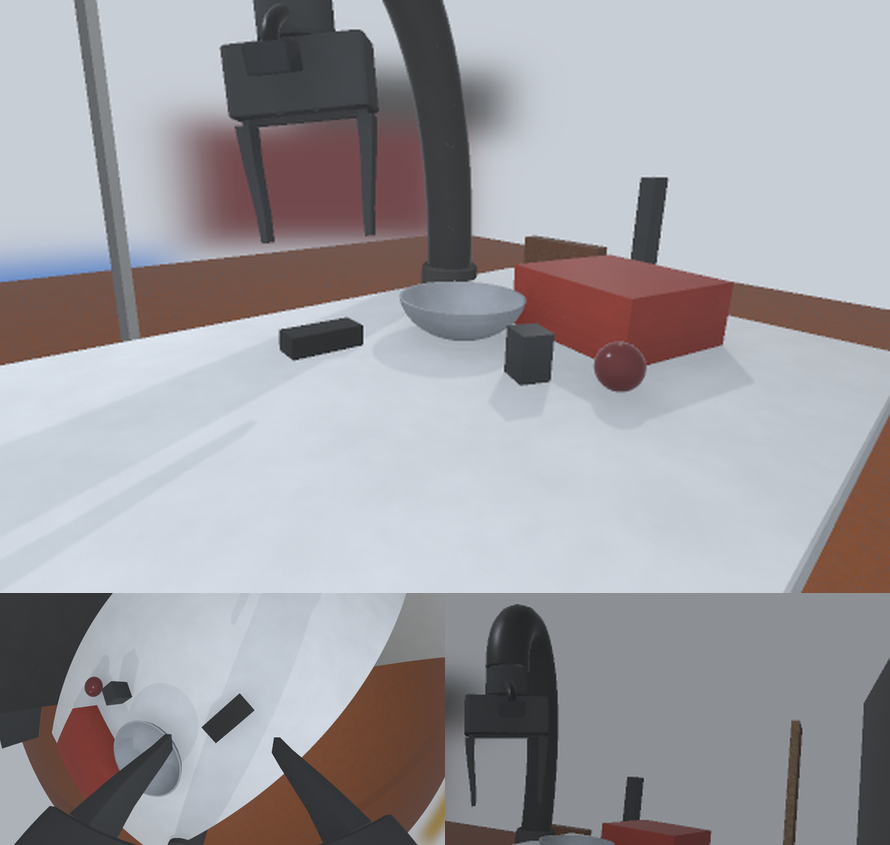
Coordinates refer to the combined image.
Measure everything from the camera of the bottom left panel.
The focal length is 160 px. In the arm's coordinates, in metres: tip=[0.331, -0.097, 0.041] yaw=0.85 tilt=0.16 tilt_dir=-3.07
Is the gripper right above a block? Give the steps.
Block: pixel (228, 718)
Going straight down, the gripper lands at: (229, 726)
Offset right in the picture: about -0.003 m
Offset up in the picture: about 0.012 m
Picture right, in the arm's axes = (cos(yaw), sin(yaw)) = (cos(0.85), sin(0.85)) = (0.660, 0.751)
Picture up, in the arm's axes = (-sin(yaw), cos(yaw)) = (-0.751, 0.660)
Move = offset right * picture right + offset up * picture up = -0.003 * (0.660, 0.751) + 0.012 * (-0.751, 0.660) = (-0.011, 0.006) m
New position = tip + move = (0.331, -0.097) + (-0.011, 0.006) = (0.320, -0.091) m
Distance to move = sqrt((-0.011)^2 + 0.006^2) = 0.013 m
Lined up (within 0.02 m)? 0.013 < 0.02, so yes
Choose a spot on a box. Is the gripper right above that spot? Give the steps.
Box: pixel (88, 749)
Going straight down, the gripper lands at: (229, 726)
Offset right in the picture: about -0.254 m
Offset up in the picture: about -0.053 m
Picture right, in the arm's axes = (cos(yaw), sin(yaw)) = (cos(0.85), sin(0.85)) = (0.660, 0.751)
Picture up, in the arm's axes = (-sin(yaw), cos(yaw)) = (-0.751, 0.660)
Move = offset right * picture right + offset up * picture up = -0.254 * (0.660, 0.751) + (-0.053) * (-0.751, 0.660) = (-0.128, -0.226) m
New position = tip + move = (0.331, -0.097) + (-0.128, -0.226) = (0.203, -0.323) m
Distance to move = sqrt((-0.128)^2 + (-0.226)^2) = 0.260 m
Lined up (within 0.02 m)? 0.260 >= 0.02, so no
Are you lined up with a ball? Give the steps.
Ball: pixel (93, 686)
Going straight down, the gripper lands at: (229, 726)
Offset right in the picture: about -0.265 m
Offset up in the picture: about 0.063 m
Picture right, in the arm's axes = (cos(yaw), sin(yaw)) = (cos(0.85), sin(0.85)) = (0.660, 0.751)
Picture up, in the arm's axes = (-sin(yaw), cos(yaw)) = (-0.751, 0.660)
Move = offset right * picture right + offset up * picture up = -0.265 * (0.660, 0.751) + 0.063 * (-0.751, 0.660) = (-0.222, -0.157) m
New position = tip + move = (0.331, -0.097) + (-0.222, -0.157) = (0.109, -0.254) m
Distance to move = sqrt((-0.222)^2 + (-0.157)^2) = 0.272 m
Lined up (within 0.02 m)? 0.272 >= 0.02, so no
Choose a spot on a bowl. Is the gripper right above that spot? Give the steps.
Bowl: pixel (138, 742)
Going straight down, the gripper lands at: (229, 726)
Offset right in the picture: about -0.172 m
Offset up in the picture: about -0.047 m
Picture right, in the arm's axes = (cos(yaw), sin(yaw)) = (cos(0.85), sin(0.85)) = (0.660, 0.751)
Picture up, in the arm's axes = (-sin(yaw), cos(yaw)) = (-0.751, 0.660)
Move = offset right * picture right + offset up * picture up = -0.172 * (0.660, 0.751) + (-0.047) * (-0.751, 0.660) = (-0.078, -0.160) m
New position = tip + move = (0.331, -0.097) + (-0.078, -0.160) = (0.253, -0.257) m
Distance to move = sqrt((-0.078)^2 + (-0.160)^2) = 0.178 m
Lined up (within 0.02 m)? 0.178 >= 0.02, so no
